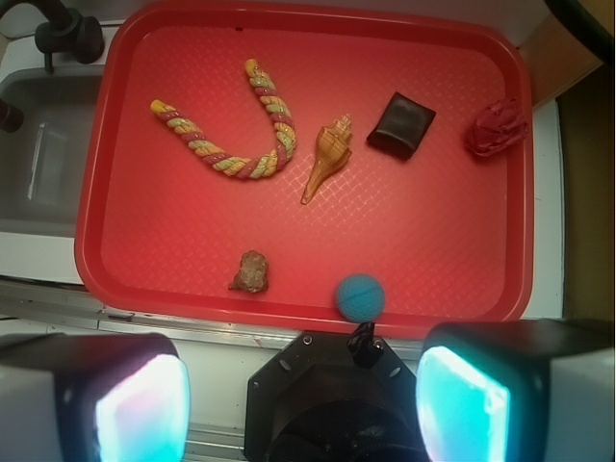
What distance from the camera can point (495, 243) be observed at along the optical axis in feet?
0.941

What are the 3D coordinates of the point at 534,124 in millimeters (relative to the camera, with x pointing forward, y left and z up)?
(301, -244, 112)

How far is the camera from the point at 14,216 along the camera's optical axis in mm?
300

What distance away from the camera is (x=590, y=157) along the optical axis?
0.267 metres

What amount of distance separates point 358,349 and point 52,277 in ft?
0.961

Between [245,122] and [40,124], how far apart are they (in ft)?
0.716

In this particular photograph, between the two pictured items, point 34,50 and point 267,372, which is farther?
point 34,50

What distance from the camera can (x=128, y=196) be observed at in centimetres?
29.5

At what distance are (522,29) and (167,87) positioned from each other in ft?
1.178

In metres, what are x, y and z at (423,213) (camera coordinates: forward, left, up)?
(0.290, -0.121, 0.021)

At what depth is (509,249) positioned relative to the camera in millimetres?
283

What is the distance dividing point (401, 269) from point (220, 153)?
19.6 cm

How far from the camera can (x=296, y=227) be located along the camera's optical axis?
0.952ft

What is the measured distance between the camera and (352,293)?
253mm

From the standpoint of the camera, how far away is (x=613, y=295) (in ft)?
0.771

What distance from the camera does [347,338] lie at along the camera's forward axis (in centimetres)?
26.4

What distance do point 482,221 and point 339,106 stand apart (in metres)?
0.173

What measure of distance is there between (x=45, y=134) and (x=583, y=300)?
1.801 feet

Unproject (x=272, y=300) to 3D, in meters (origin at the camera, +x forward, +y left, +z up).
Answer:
(0.285, 0.018, -0.058)
